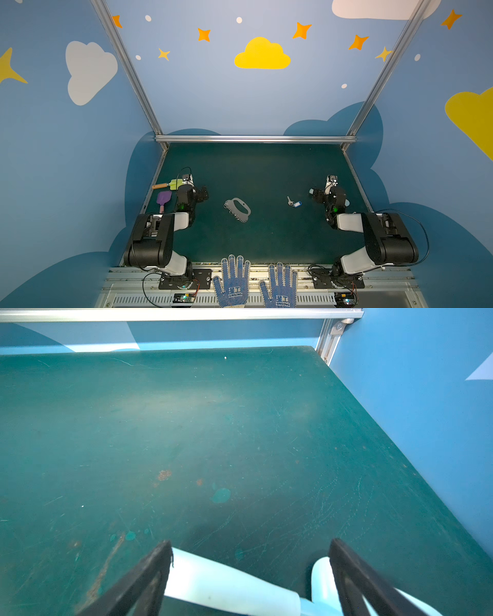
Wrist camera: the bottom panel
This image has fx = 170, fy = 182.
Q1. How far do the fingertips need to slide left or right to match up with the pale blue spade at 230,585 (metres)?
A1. Left by 0.011 metres.

